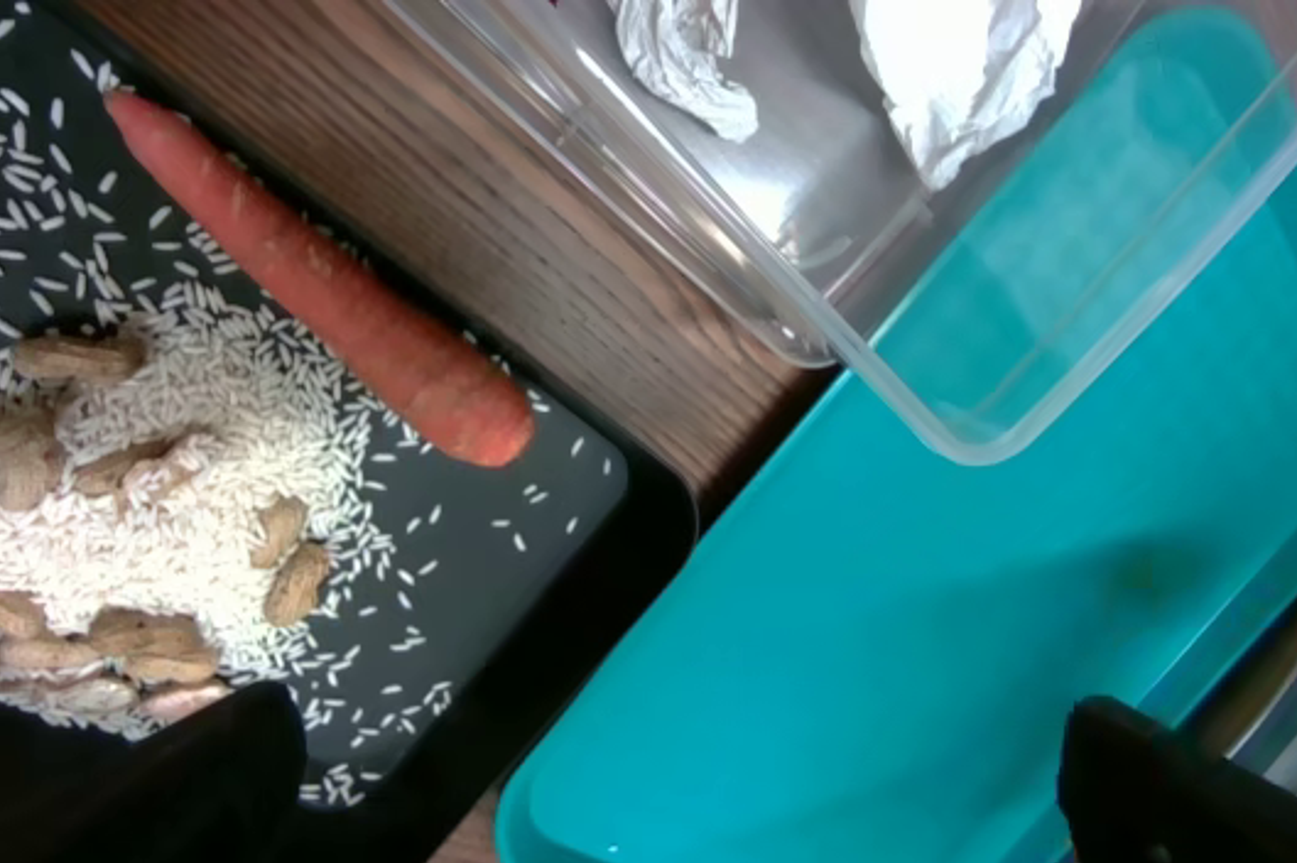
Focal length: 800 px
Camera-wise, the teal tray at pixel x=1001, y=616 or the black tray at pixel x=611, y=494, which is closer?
black tray
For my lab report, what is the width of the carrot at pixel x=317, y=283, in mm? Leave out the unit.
22
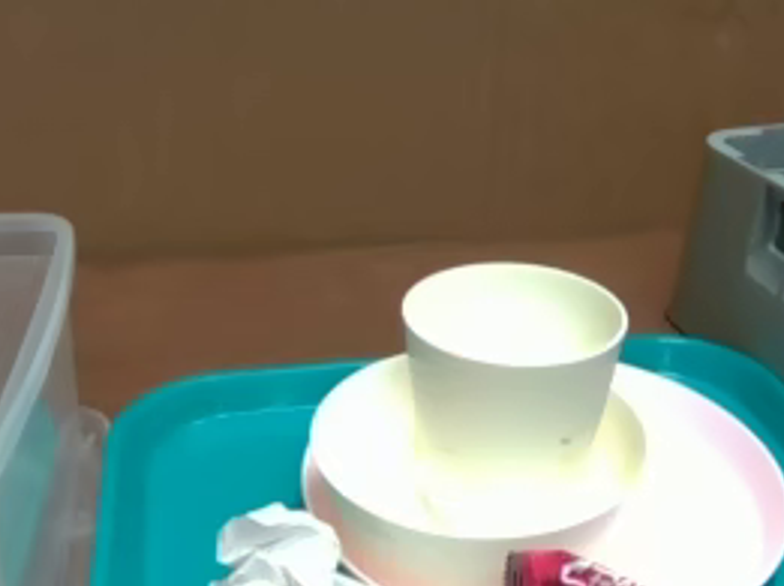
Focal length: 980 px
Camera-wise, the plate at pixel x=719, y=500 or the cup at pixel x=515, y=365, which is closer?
cup
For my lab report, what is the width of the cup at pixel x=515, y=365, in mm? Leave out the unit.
67
